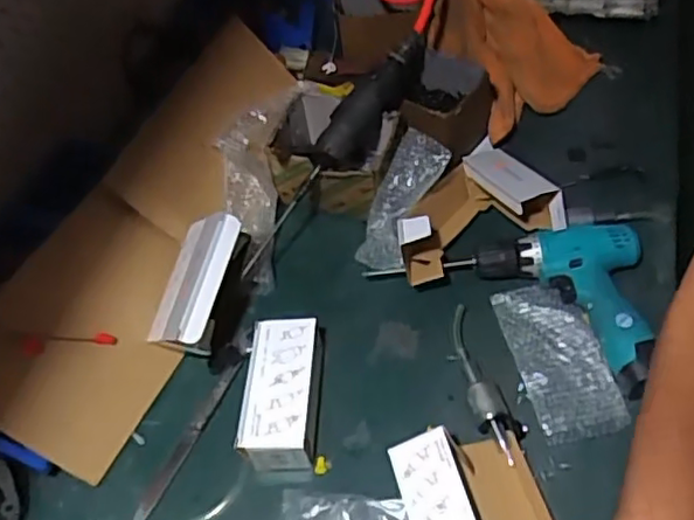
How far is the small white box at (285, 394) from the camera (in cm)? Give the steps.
Edge pixels: (285, 318), (272, 471)
Physical span ≈ 15.2 cm
Span in the image = √((285 − 272)² + (471 − 318)²) = 154 px
Focal length ≈ 700 px
Distance from the camera = focal length × physical span ÷ span in the image = 700 × 15.2 ÷ 154 = 69.1 cm
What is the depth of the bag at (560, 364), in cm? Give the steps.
Edge pixels: (525, 286), (593, 437)
Physical span ≈ 17.2 cm
Span in the image = √((593 − 525)² + (437 − 286)²) = 166 px
Distance from the camera = focal length × physical span ÷ span in the image = 700 × 17.2 ÷ 166 = 72.5 cm
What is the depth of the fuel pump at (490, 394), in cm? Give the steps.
Edge pixels: (457, 305), (513, 465)
Physical span ≈ 17.1 cm
Span in the image = √((513 − 457)² + (465 − 305)²) = 170 px
Distance from the camera = focal length × physical span ÷ span in the image = 700 × 17.1 ÷ 170 = 70.4 cm
